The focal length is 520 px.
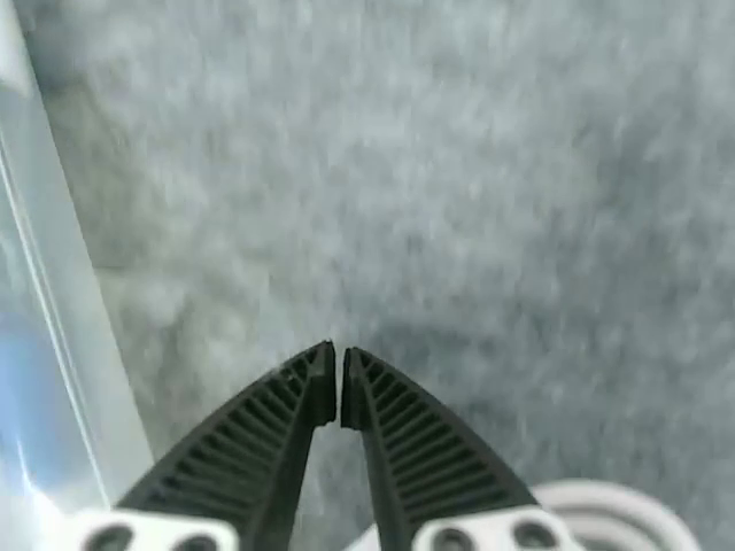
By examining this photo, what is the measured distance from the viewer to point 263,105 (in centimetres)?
16.5

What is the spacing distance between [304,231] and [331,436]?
0.061 m

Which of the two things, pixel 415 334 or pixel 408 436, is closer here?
pixel 408 436

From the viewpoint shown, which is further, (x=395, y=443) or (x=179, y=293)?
(x=179, y=293)

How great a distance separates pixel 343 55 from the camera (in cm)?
16.8

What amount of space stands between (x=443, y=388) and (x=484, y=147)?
0.247 ft

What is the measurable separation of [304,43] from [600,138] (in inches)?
3.90

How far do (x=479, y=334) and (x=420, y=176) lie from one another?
0.052 meters

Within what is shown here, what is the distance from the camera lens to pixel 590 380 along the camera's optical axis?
14.9cm

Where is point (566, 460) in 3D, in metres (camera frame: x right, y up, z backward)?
(0.052, -0.051, -0.145)

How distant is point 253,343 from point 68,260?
0.200 ft

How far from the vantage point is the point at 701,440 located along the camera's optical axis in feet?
0.479

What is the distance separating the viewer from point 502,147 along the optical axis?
6.39 inches

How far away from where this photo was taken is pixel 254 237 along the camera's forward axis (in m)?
0.156

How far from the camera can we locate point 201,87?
166 millimetres

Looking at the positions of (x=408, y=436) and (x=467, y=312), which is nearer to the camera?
(x=408, y=436)

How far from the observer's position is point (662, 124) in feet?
0.539

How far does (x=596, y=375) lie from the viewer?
0.488ft

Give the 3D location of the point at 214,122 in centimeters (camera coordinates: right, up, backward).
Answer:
(-5.2, 4.9, -16.4)

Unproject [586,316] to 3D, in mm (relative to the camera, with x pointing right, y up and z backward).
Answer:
(61, -12, -152)
